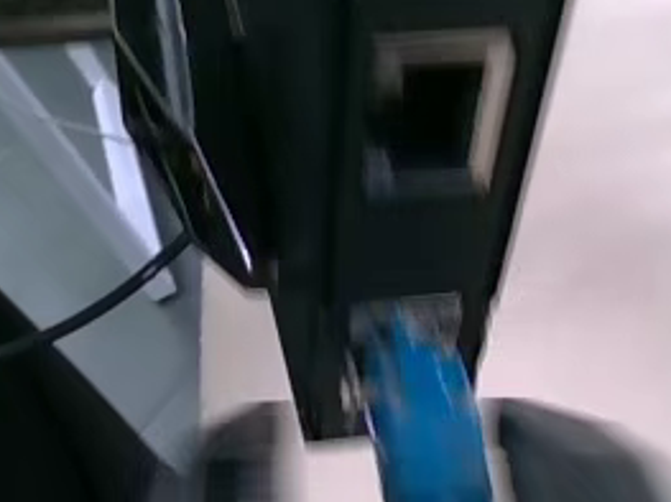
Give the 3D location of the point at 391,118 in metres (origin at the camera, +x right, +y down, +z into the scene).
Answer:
(0.004, -0.011, 0.084)

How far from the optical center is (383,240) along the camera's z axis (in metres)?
0.09

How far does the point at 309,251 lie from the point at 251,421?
0.02 metres

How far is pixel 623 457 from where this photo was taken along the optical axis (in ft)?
0.27

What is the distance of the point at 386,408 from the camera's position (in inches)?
3.58

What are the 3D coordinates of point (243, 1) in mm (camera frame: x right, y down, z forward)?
(-10, -25, 108)

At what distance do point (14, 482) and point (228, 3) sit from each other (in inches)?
30.67

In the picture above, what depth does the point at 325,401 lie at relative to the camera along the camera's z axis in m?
0.10

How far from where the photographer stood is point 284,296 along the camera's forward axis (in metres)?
0.10

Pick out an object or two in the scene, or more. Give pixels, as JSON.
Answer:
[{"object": "blue Ethernet cable", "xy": [435, 487]}]

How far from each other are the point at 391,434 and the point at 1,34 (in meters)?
0.10

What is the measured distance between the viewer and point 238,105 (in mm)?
108

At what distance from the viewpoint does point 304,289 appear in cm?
9.9

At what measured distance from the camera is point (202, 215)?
0.350 ft
